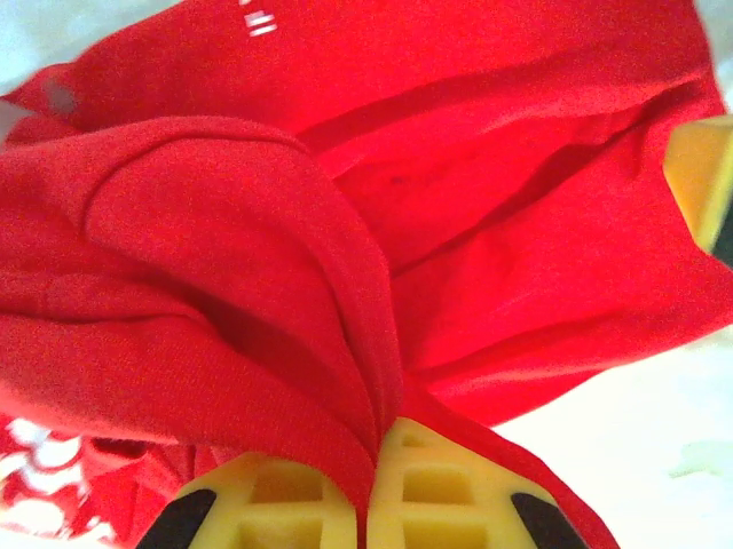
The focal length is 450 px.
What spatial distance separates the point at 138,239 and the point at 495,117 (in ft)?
0.549

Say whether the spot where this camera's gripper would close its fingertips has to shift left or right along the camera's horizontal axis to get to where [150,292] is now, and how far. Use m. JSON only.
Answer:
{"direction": "left", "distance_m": 0.035}

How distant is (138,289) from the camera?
73mm

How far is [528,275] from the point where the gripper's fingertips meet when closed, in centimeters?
14.6

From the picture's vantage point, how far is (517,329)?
22.6 cm

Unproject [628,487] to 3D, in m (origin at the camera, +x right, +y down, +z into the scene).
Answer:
(0.160, 0.125, 0.265)

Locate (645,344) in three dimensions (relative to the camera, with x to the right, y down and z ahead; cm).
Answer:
(14.3, 3.3, 22.3)

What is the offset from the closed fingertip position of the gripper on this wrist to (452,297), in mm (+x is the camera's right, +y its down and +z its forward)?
(45, -25, 125)

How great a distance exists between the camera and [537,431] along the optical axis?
0.835 ft

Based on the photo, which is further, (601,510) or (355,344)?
(601,510)

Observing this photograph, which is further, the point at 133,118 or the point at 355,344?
the point at 133,118

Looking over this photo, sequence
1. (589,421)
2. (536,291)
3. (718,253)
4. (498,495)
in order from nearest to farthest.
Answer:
(498,495) < (718,253) < (536,291) < (589,421)

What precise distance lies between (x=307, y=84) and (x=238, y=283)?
149 millimetres

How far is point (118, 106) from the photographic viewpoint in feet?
0.643

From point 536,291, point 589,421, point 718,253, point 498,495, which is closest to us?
point 498,495

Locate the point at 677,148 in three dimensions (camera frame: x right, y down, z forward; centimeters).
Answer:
(9.6, -3.9, 13.4)

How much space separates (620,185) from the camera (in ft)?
0.666

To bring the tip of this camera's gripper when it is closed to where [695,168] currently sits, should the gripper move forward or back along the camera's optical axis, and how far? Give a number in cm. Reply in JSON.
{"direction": "forward", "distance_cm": 3.0}

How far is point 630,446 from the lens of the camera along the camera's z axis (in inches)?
10.08

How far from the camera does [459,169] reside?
211mm

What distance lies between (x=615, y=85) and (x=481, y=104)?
57 millimetres

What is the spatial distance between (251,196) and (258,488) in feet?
0.152

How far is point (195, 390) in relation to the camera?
0.212 feet

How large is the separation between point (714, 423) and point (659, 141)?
16.6 centimetres

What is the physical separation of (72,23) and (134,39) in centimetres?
3.8

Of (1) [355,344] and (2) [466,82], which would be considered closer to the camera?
(1) [355,344]

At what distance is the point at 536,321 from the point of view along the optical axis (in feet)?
0.738
